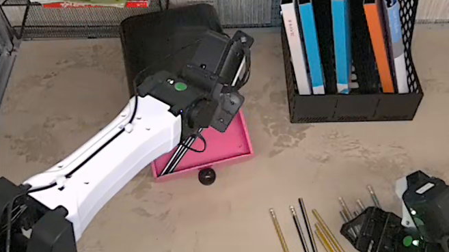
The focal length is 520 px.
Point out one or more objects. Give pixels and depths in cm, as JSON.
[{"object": "black drawer cabinet", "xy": [149, 53], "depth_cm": 97.5}, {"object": "orange folder", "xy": [371, 10], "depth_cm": 87.2}, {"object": "teal folder", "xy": [341, 5], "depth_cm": 85.3}, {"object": "white binder", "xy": [292, 29], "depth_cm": 88.2}]
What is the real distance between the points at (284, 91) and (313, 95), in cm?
11.8
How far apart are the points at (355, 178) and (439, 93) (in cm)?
29.7
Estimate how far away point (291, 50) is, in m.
0.923
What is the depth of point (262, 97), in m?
1.113
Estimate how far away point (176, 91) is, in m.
0.616
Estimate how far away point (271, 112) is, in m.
1.089
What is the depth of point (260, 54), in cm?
119.3
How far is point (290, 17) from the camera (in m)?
0.863
